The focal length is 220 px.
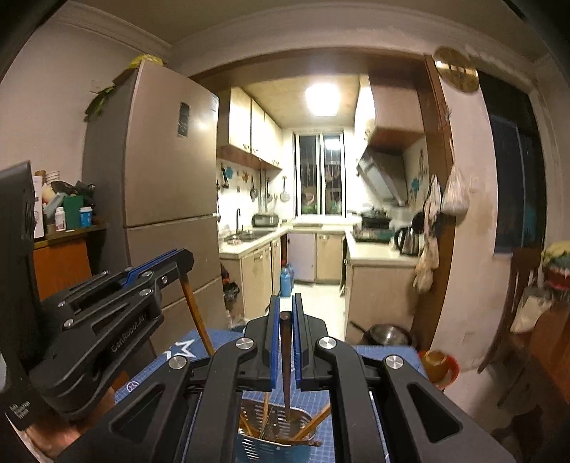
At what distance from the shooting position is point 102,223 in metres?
0.683

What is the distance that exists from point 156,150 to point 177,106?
0.251 meters

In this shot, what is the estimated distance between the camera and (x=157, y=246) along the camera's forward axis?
2.531ft

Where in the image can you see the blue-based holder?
[278, 438]

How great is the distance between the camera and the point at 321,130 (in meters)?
3.086

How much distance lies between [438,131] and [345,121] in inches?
84.37

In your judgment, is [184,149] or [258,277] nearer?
[184,149]

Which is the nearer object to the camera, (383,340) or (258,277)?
(383,340)

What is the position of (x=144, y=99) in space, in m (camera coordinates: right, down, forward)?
(-0.543, -0.555, 0.587)

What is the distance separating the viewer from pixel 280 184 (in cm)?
333.0

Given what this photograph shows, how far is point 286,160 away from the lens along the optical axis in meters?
3.245

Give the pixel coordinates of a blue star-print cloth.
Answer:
[185, 353]

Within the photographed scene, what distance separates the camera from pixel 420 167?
136.9 cm

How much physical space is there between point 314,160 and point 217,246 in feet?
8.604

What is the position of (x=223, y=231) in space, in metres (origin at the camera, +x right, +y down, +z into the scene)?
(-0.666, -0.124, 2.369)

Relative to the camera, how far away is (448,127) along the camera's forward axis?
0.832 metres

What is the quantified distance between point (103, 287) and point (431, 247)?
1.378 m

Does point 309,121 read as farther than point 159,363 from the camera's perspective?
Yes

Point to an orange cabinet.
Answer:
(61,264)

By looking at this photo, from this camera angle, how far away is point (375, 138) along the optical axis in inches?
57.16
